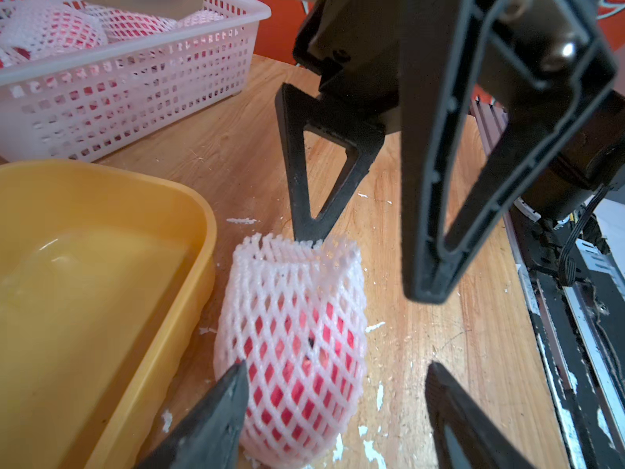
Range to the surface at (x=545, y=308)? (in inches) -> 9.7 in.
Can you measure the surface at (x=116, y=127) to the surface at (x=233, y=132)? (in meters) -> 0.123 m.
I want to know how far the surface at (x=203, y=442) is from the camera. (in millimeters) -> 72 mm.
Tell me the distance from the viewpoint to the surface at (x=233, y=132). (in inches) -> 14.1 in.
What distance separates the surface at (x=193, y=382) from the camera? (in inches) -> 7.3 in.
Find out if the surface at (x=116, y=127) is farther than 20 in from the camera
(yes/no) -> No.
